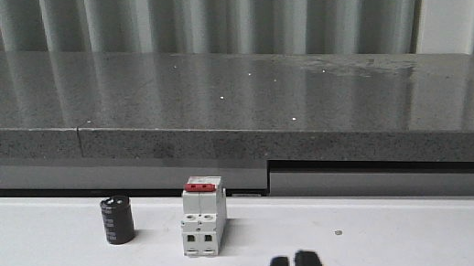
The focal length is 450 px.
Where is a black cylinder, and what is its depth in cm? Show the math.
Location: (117, 218)
Endpoints: (113, 196), (122, 243)
Apparent span = √((122 - 113)² + (243 - 196)²) = 48 px
True span ≈ 5.3 cm
Distance = focal length · true span / apparent span = 450 · 5.3 / 48 = 49.7 cm
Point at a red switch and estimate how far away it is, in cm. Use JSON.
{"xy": [200, 187], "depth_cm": 46.2}
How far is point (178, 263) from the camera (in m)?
0.464
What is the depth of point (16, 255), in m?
0.483
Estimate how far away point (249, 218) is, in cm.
54.7
